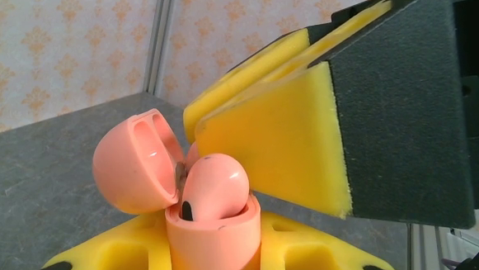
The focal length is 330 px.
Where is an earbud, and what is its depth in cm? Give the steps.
Pixel: (217, 183)
Endpoints: (185, 187), (248, 187)
Apparent span = 248 - 185 = 63 px
Actual span ~ 1.4 cm
Depth = focal length * actual span / apparent span = 330 * 1.4 / 63 = 7.3 cm
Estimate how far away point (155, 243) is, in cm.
6.8
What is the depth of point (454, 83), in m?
0.071
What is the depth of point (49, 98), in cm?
69.4
